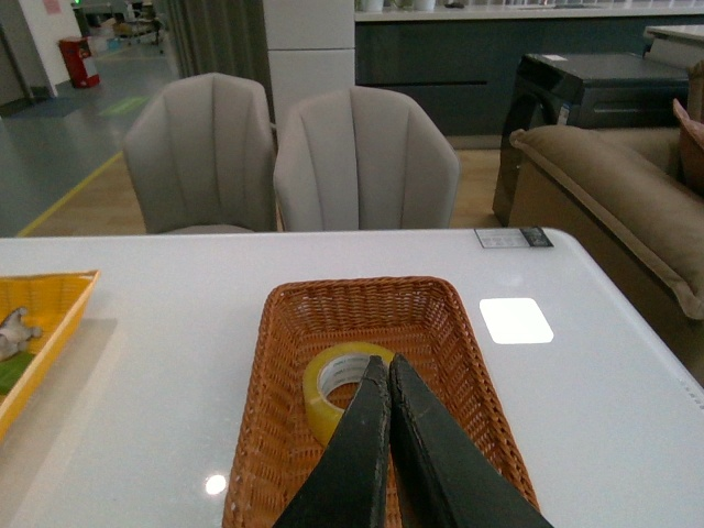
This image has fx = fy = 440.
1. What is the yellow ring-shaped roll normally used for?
Sealing boxes and packages
2. Tell me how far into the scene the basket near 275,363 sits, measured from the camera. [centimeters]
48.8
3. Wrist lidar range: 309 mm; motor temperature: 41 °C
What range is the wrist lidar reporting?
The wrist lidar is reporting a range of 309 mm.
4. What depth does the camera see the spot at 301,173 at (centimeters)?
106.0
5. 300cm: is the spot at 659,165 farther than that from the camera? Write 1 for yes and 0 for no.
0
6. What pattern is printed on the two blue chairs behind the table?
The two chairs behind the table are not blue but a plain grey-beige, with no printed pattern.
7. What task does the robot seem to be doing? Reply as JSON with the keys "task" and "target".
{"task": "reaching to pick up or having just placed an object", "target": "roll of tape"}
